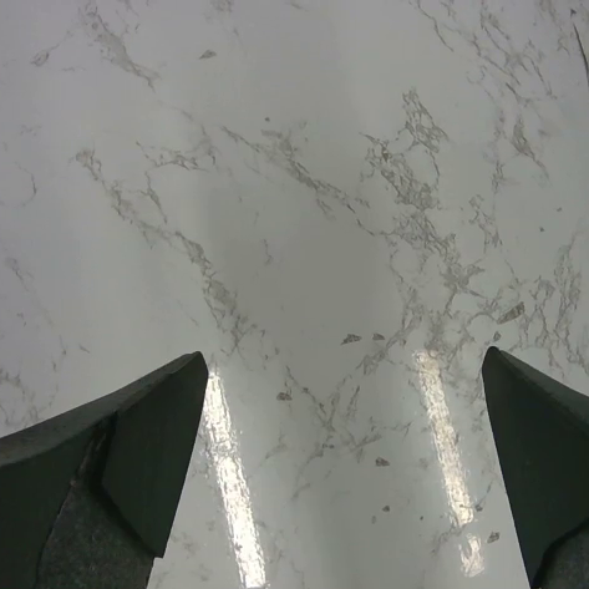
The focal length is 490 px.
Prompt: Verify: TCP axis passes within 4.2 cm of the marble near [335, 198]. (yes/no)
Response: No

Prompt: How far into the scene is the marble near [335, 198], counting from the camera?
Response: Approximately 35.7 cm

